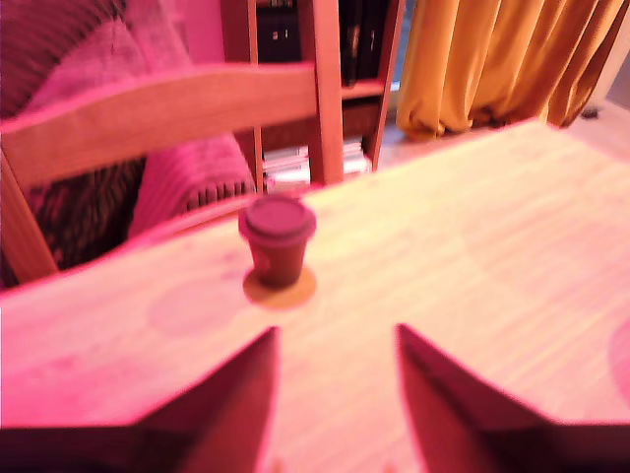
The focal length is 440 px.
From the viewpoint of this photo, the capsule at (279, 239) is 7.8 inches away.
In this photo, of the spot at (547, 150) and the spot at (209, 222), the more distant one is the spot at (209, 222).
The spot at (384, 118) sits 51.0 inches from the camera.
